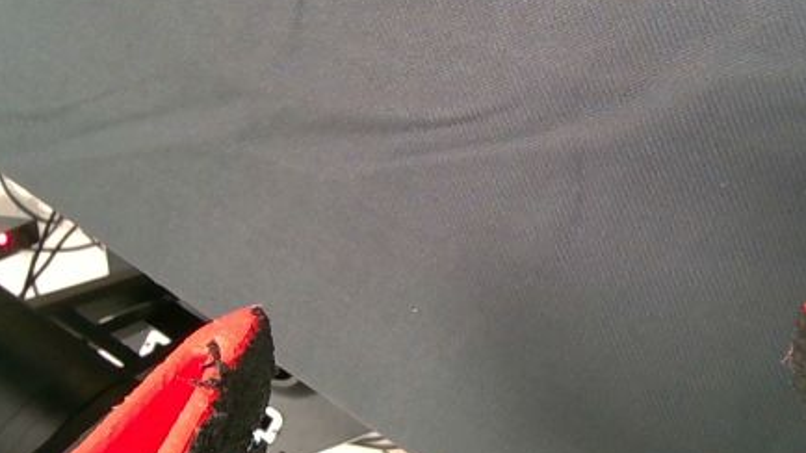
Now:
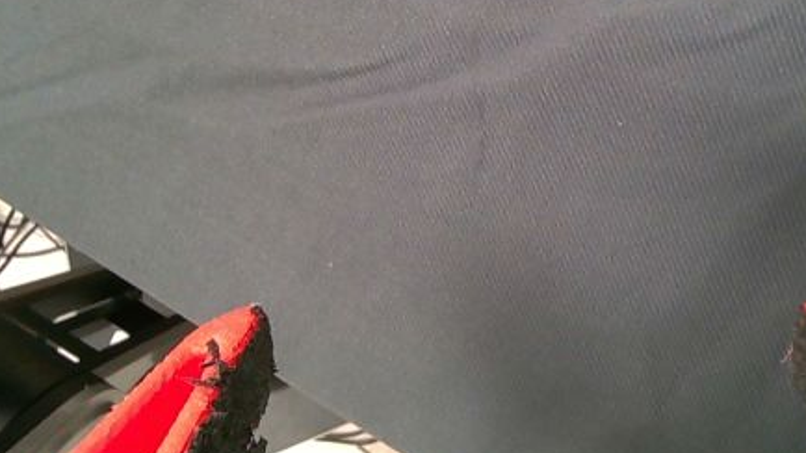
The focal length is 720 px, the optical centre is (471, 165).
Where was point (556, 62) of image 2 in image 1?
[660, 121]
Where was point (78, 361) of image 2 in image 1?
[123, 365]
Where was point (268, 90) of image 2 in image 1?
[360, 136]
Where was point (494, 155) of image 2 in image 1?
[591, 210]
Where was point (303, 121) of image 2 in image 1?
[395, 168]
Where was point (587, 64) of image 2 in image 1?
[692, 124]
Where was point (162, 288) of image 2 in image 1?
hidden
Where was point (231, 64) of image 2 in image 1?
[323, 108]
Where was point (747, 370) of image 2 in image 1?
out of view
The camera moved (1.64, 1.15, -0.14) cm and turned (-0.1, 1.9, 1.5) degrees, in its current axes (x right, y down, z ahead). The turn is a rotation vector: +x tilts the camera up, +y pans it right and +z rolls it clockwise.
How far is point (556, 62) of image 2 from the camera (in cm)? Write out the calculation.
In image 1: (660, 121)
Lens distortion: small
Without the rotation = (660, 121) rotated by (0.1, -1.9, -1.5) degrees = (633, 116)
Parallax in x = 633 - 556 = 77 px
Pixels from centre = 633 - 471 = 162 px
Depth = (focal length · move right - pixels from centre · move ahead) / parallax = (720 · 1.64 - 162 · (-0.14)) / 77 = (1180.8 - (-22.68)) / 77 = 1203.48 / 77 = 15.6 cm
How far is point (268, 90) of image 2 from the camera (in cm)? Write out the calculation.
In image 1: (360, 136)
Lens distortion: small
Without the rotation = (360, 136) rotated by (0.1, -1.9, -1.5) degrees = (335, 138)
Parallax in x = 335 - 268 = 67 px
Pixels from centre = 335 - 471 = -136 px
Depth = (focal length · move right - pixels from centre · move ahead) / parallax = (720 · 1.64 - (-136) · (-0.14)) / 67 = (1180.8 - 19.04) / 67 = 1161.76 / 67 = 17.3 cm
